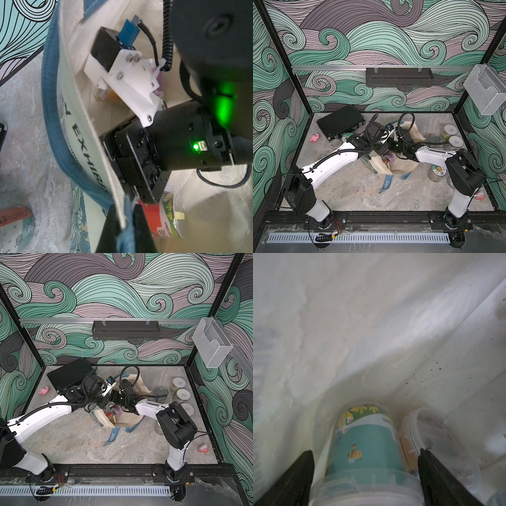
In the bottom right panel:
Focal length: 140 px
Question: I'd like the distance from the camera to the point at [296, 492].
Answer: Roughly 6.9 cm.

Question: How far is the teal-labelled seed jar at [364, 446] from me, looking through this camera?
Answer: It's 9.3 cm away.

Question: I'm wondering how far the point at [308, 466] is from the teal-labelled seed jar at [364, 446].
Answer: Estimated: 3.5 cm.

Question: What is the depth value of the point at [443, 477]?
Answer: Somewhere near 6.9 cm.

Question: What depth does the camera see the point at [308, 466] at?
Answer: 7.9 cm, roughly.

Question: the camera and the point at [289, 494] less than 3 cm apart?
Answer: no

